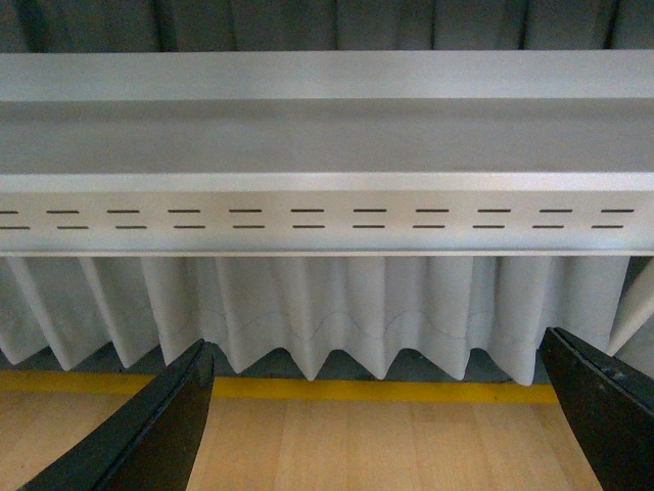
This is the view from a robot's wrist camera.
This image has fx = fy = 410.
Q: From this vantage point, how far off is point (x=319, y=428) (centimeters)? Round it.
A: Point (x=319, y=428) lies at roughly 75 centimeters from the camera.
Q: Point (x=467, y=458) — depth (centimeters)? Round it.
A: Relative to the camera, point (x=467, y=458) sits at a depth of 70 centimeters.
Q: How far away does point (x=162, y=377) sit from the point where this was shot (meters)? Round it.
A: The camera sees point (x=162, y=377) at a depth of 0.08 meters.
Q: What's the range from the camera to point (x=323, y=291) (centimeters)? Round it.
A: Measured from the camera, point (x=323, y=291) is 78 centimeters away.
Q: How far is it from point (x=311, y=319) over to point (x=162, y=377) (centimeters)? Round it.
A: As the crow flies, point (x=311, y=319) to point (x=162, y=377) is 66 centimeters.
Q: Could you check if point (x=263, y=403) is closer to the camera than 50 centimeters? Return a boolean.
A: False
